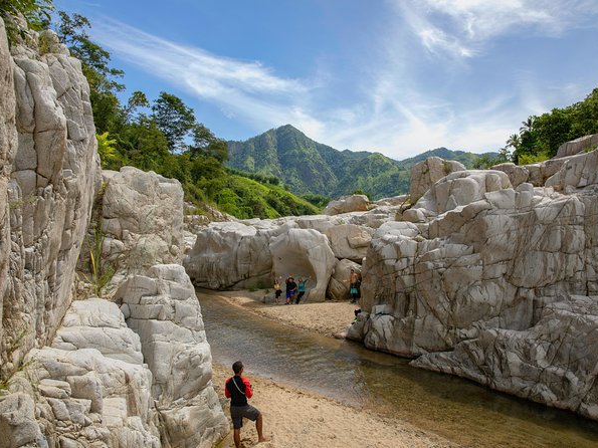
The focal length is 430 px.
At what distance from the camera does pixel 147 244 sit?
11605mm

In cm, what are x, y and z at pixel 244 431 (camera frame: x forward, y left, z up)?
(990, 124, -475)

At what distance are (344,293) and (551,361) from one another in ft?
44.3

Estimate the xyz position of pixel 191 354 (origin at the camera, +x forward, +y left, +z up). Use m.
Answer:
(8.96, 2.22, -2.69)

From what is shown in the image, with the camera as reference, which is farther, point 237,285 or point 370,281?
point 237,285

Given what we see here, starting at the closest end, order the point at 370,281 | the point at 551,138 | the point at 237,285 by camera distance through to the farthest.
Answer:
the point at 370,281
the point at 237,285
the point at 551,138

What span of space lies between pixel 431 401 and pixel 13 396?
11.3 m

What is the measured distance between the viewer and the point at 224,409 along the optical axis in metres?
11.1

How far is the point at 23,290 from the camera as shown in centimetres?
626

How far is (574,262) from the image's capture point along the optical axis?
14.8 meters

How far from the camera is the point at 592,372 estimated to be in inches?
486

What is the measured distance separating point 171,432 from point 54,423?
300 cm

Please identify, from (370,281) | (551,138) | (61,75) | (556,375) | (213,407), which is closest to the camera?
(61,75)

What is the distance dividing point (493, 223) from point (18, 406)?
1516 cm

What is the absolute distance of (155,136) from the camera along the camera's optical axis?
48.0 m

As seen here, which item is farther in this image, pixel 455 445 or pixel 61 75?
pixel 455 445

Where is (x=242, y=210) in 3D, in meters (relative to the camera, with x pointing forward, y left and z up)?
(71.23, 9.26, 2.23)

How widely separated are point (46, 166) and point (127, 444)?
14.0ft

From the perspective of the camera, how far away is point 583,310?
43.9 ft

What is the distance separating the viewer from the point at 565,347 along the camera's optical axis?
1295 cm

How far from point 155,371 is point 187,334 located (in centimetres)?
108

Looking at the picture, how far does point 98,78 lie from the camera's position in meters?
34.7
